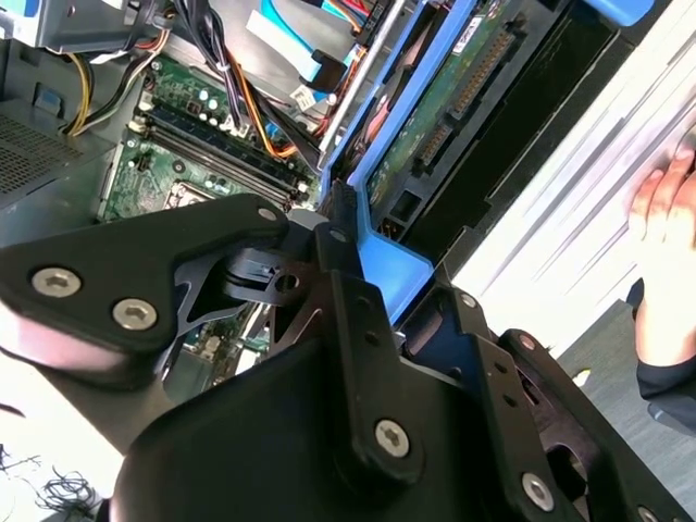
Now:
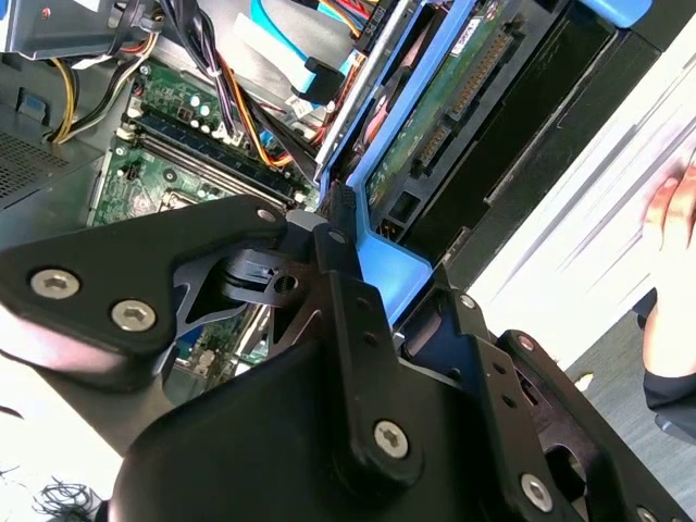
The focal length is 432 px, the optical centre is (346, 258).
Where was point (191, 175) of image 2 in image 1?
[199, 166]
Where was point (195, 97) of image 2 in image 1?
[203, 91]
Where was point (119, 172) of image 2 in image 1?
[130, 163]
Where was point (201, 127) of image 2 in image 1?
[209, 120]
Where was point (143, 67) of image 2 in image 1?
[154, 63]
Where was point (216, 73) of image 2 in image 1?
[225, 68]
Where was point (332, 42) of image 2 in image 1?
[334, 39]
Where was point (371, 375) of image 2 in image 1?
on the gripper
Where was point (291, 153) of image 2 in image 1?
[296, 144]
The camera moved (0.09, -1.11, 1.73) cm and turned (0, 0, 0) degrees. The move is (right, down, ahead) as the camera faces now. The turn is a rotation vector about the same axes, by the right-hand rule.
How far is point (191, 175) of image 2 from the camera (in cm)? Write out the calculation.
Match in image 1: (199, 166)
Lens distortion: small
Corrected for the turn = (199, 166) rotated by (0, 0, 0) degrees = (199, 166)
Shift in y = 166 − 175 = -9 px, too small to triangulate
Depth by eye ≈ 36.8 cm
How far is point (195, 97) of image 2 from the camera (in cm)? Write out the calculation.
Match in image 1: (203, 91)
Lens distortion: small
Corrected for the turn = (203, 91) rotated by (0, 0, 0) degrees = (203, 91)
Shift in x = 203 − 195 = 8 px, too small to triangulate
Depth by eye ≈ 33.1 cm
